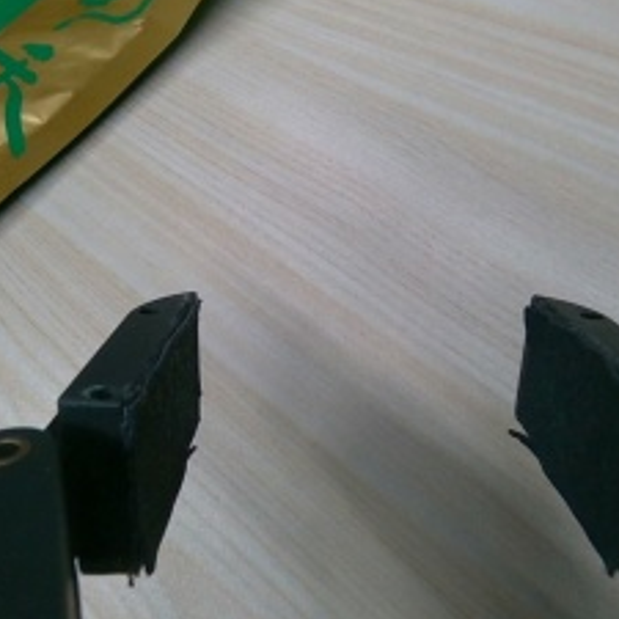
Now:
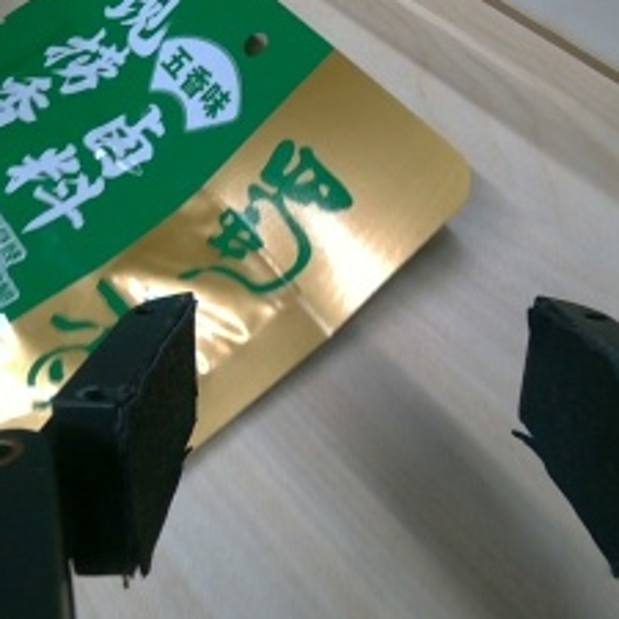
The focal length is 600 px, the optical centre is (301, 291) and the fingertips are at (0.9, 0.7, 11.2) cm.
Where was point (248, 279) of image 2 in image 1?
[111, 16]
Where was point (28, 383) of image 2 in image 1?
out of view
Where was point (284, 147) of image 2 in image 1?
out of view
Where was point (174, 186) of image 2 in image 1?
out of view
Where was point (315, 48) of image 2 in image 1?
out of view
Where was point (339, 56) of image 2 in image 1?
out of view
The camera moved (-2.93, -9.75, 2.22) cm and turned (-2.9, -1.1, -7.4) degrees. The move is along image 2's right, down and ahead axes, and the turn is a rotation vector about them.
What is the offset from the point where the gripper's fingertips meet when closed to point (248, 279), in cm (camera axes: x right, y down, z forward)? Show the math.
Same point in image 1: (111, 16)
Lens distortion: small
With the camera's turn undone = (111, 16) rotated by (2.9, 1.1, 7.4) degrees = (158, -42)
Disparity in y = -42 − 279 = -321 px
Pixels from centre = -42 − 291 = -333 px
Depth = (focal length × move down − pixels from centre × move ahead) ÷ disparity = (600 × (-9.75) − (-333) × 2.22) ÷ (-321) = (-5850 − (-739.26)) ÷ (-321) = -5110.74 ÷ (-321) = 15.9 cm
Right of the camera = (x − centre x) × depth ÷ focal length = (248 − 301) × 15.9 ÷ 600 = -1.4 cm
Down from the camera = (y − centre y) × depth ÷ focal length = (279 − 291) × 15.9 ÷ 600 = -0.3 cm
Offset = (right, down, depth) − fingertips = (-1.4, -0.3, 15.9) − (0.9, 0.7, 11.2) = (-2.3, -1.0, 4.7) cm
Is that point where the fingertips would close? no
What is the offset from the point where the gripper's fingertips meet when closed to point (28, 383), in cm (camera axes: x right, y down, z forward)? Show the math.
Same point in image 1: out of view, so can't triangulate
Depth by eye ≈ 15.5 cm
Right of the camera = (x − centre x) × depth ÷ focal length = (28 − 301) × 15.5 ÷ 600 = -7.1 cm
Down from the camera = (y − centre y) × depth ÷ focal length = (383 − 291) × 15.5 ÷ 600 = 2.4 cm
Offset = (right, down, depth) − fingertips = (-7.1, 2.4, 15.5) − (0.9, 0.7, 11.2) = (-8.0, 1.7, 4.3) cm
Is that point where the fingertips would close? no
